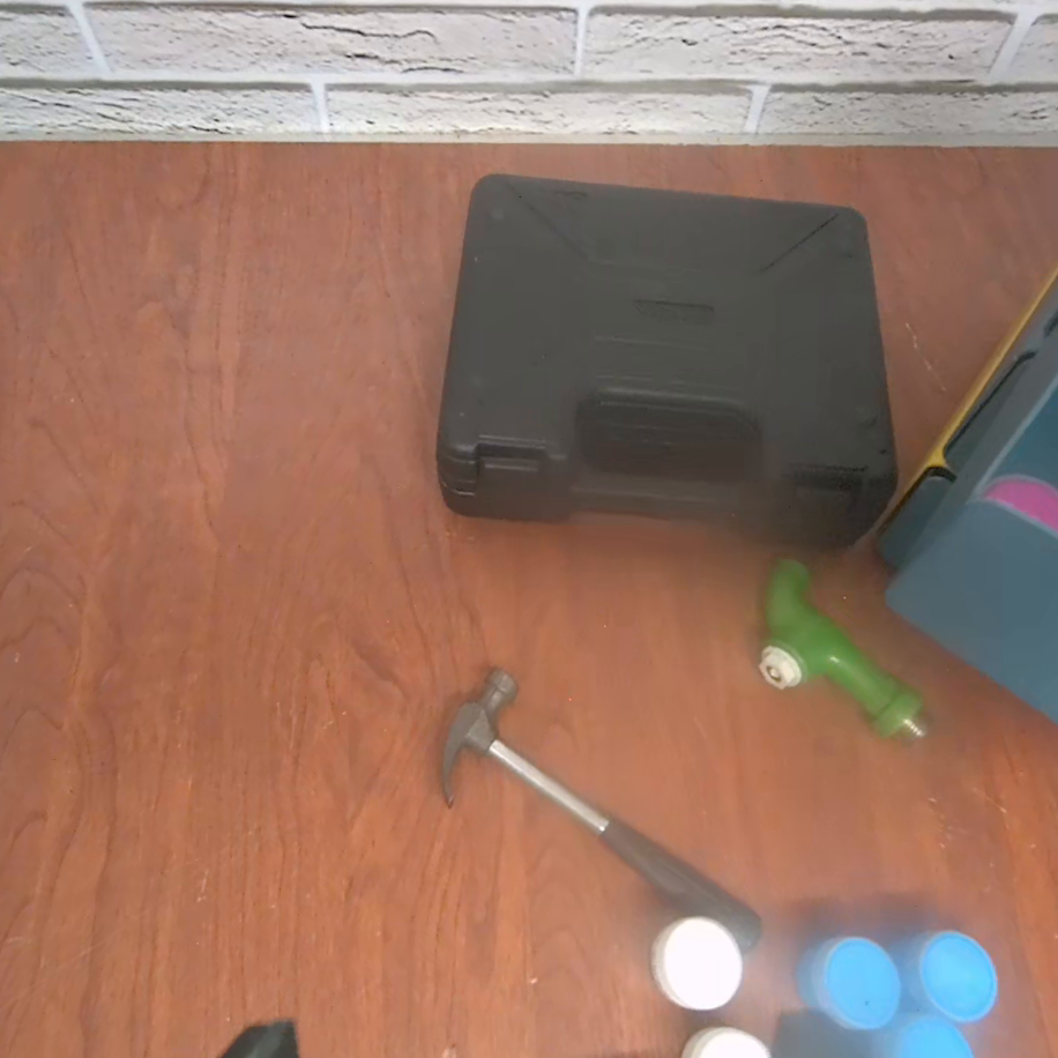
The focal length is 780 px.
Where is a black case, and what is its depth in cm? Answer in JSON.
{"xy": [663, 375], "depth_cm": 40.1}
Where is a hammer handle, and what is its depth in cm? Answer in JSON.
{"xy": [663, 866], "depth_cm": 36.2}
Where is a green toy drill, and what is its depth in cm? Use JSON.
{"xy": [809, 650], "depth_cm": 39.4}
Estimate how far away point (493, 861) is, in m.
0.371
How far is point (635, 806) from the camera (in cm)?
38.3
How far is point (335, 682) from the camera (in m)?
0.403
